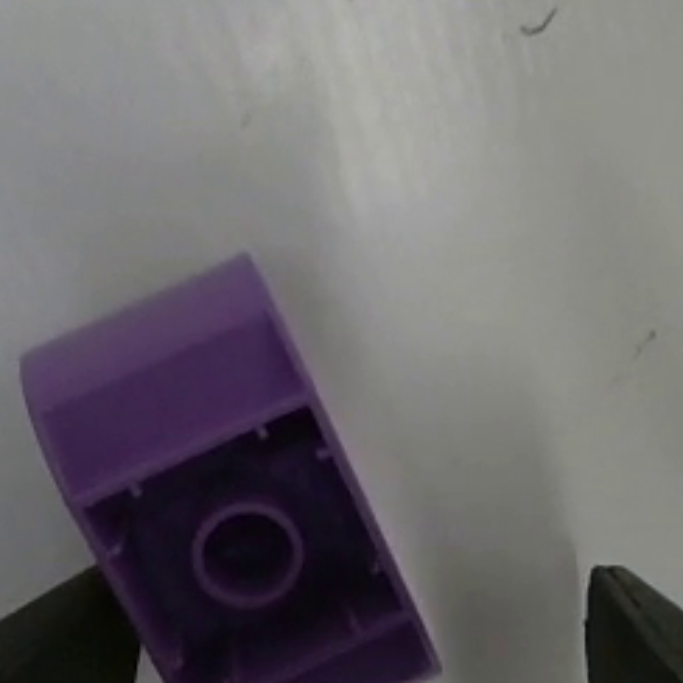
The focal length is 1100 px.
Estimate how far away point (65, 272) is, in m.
0.140
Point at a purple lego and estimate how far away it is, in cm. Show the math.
Position in the image: (211, 491)
Opposite edges: (107, 571), (345, 459)
Span in pixels = √((345 − 107)² + (571 − 459)²) = 263 px
True span ≈ 3.0 cm
Distance from the camera = focal length × true span / span in pixels = 1100 × 3.0 / 263 = 12.5 cm
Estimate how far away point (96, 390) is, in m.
0.128
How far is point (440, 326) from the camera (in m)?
0.150
